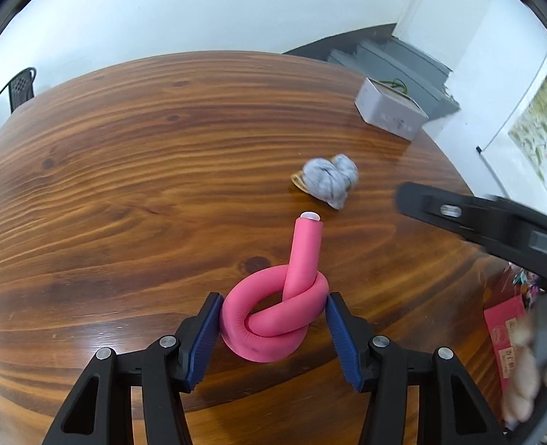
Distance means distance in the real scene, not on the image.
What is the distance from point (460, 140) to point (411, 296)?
1348 millimetres

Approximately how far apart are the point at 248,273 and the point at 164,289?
0.195 feet

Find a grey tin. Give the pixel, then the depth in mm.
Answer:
(388, 112), 299 mm

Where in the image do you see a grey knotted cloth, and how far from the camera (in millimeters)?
(331, 181), 173 millimeters

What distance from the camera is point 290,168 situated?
22.0 cm

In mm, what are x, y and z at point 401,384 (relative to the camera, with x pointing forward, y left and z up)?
(49, -39, -49)

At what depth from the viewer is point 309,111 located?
29.8 cm

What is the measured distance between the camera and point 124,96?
254 millimetres

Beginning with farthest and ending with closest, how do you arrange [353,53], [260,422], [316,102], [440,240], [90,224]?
[353,53] > [316,102] > [440,240] > [90,224] > [260,422]

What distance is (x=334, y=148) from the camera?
0.26 meters

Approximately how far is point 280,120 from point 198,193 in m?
0.15

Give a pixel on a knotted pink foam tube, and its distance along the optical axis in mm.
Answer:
(277, 318), 101 mm

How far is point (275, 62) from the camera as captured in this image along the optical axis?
409 millimetres

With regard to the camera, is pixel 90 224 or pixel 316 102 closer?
pixel 90 224

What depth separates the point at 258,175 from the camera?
20.6 cm

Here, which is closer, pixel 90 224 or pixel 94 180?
pixel 90 224

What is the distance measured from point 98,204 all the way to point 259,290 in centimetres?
15.9

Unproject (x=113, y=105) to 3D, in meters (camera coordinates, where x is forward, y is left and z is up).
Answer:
(0.239, 0.228, 0.173)

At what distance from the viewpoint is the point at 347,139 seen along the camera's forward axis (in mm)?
278

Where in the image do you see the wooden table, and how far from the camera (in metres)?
(122, 184), 0.172 metres

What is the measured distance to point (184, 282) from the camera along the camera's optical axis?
141 millimetres
